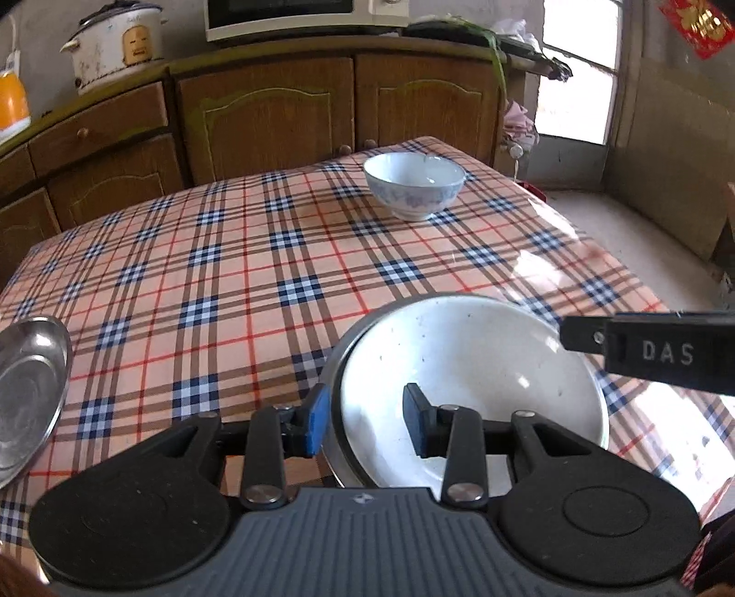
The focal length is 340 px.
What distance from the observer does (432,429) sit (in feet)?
0.33

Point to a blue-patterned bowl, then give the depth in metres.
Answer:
(413,188), 0.350 metres

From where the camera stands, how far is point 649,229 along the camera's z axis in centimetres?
139.0

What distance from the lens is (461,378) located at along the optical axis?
0.20 meters

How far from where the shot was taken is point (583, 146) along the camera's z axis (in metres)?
1.54

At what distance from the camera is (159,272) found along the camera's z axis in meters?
0.34

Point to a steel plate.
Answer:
(335, 390)

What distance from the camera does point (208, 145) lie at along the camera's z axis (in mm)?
597

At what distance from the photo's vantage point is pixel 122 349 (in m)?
0.26

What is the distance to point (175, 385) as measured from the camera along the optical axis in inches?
9.14

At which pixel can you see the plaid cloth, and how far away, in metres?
(229, 275), 0.330 metres

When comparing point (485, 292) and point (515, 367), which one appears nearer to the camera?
point (515, 367)

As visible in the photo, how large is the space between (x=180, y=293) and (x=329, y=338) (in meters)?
0.17

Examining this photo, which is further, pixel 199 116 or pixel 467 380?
pixel 199 116

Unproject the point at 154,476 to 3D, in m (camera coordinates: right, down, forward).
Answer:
(-0.045, 0.035, 0.058)

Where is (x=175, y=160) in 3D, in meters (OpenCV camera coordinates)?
(-0.406, -0.329, 0.599)

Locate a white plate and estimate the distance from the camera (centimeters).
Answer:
(482, 390), 19.6 centimeters

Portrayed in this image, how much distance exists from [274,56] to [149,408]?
65.0 centimetres

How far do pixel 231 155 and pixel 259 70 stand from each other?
7.61 inches

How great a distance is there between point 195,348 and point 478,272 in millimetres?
273

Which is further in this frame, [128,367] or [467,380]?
[128,367]
